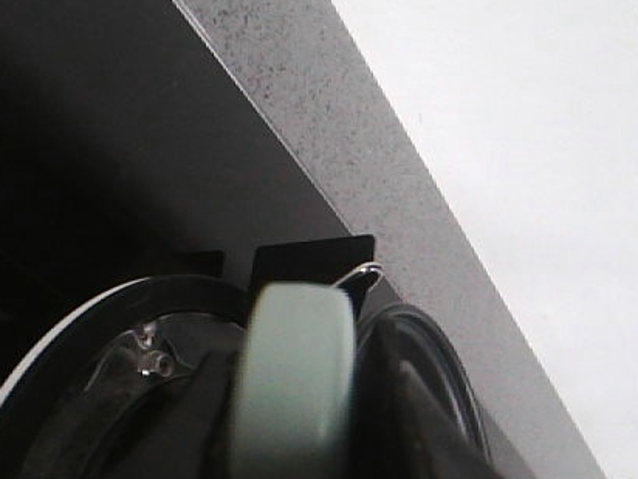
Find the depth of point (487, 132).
Depth: 444 mm.
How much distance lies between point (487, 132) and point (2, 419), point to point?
About 330 mm apart.
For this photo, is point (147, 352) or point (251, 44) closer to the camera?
Point (147, 352), by the look of it.
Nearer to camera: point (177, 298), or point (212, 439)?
Should be point (212, 439).
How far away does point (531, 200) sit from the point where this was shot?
I'd estimate 490 mm.
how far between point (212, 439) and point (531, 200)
Roughly 430 mm in a straight line.
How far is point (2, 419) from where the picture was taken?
Estimated at 186 mm.
